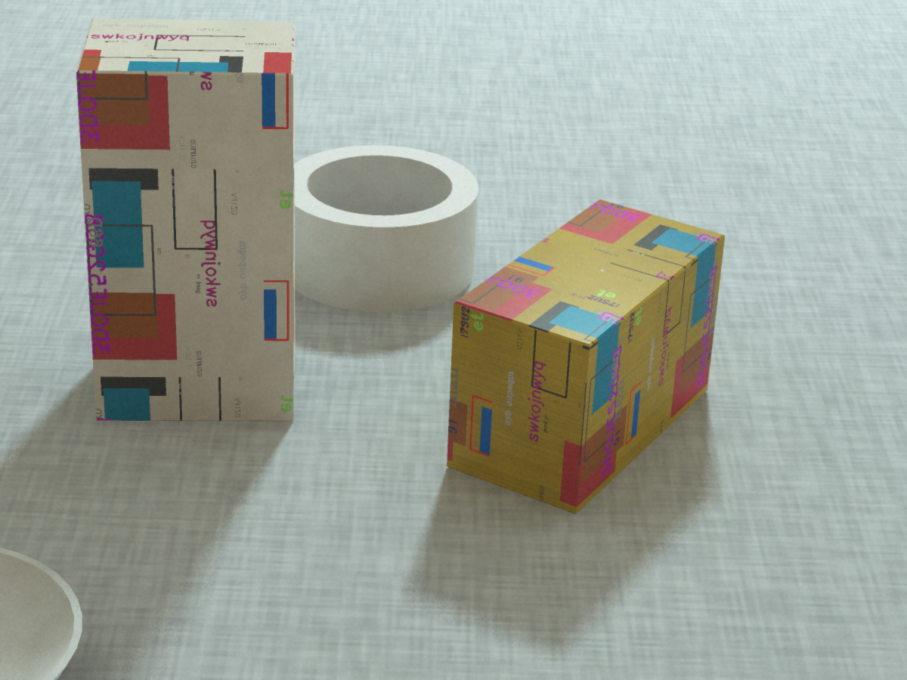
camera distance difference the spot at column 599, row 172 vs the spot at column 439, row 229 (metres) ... 0.18
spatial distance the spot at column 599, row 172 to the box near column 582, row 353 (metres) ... 0.37
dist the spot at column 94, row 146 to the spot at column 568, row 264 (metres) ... 0.21
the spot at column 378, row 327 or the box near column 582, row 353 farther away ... spot at column 378, row 327
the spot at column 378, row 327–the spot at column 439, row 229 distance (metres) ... 0.06
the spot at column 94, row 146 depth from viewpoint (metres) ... 0.84
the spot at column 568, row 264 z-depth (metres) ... 0.87
